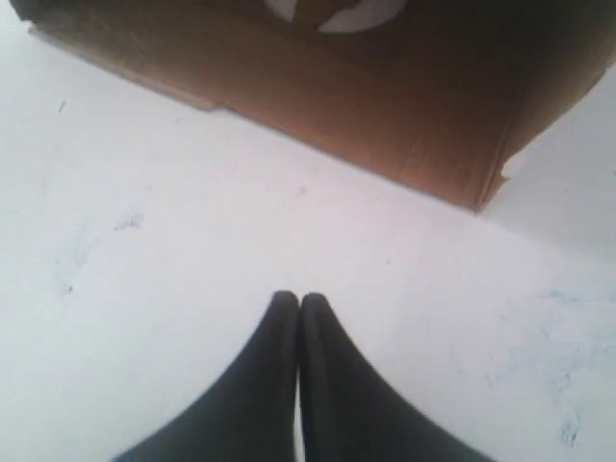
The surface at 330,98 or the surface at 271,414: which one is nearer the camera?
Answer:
the surface at 271,414
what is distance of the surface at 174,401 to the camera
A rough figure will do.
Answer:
6 inches
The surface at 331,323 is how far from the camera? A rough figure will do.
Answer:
4 inches
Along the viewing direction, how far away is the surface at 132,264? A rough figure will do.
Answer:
7 inches
